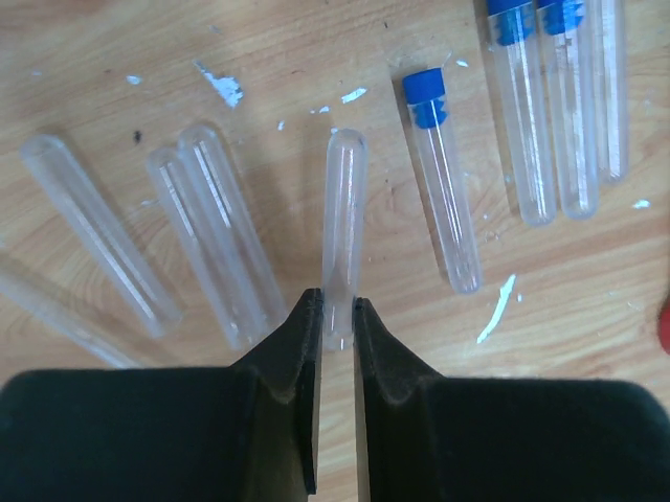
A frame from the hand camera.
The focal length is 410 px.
Can you estimate how wide the test tube seen at (424, 86) actually is? Report lengths in inches.
Answer: It measures about 0.6 in.
